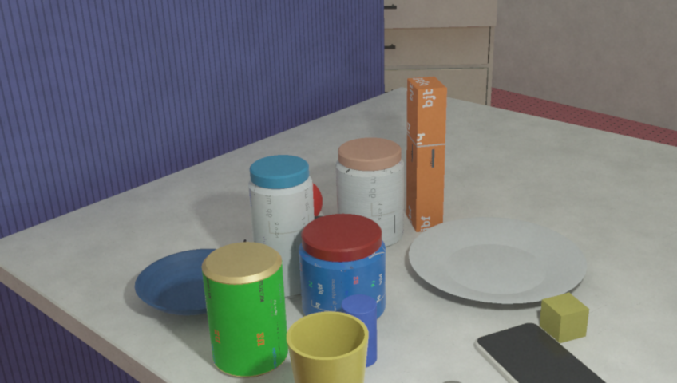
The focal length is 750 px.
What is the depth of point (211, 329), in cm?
70.7
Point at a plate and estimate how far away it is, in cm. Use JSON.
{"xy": [497, 260], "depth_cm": 88.9}
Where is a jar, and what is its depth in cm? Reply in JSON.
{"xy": [372, 183], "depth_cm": 88.7}
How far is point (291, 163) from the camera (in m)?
0.803
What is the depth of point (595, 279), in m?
0.851
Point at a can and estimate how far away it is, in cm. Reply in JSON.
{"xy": [246, 309], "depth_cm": 67.6}
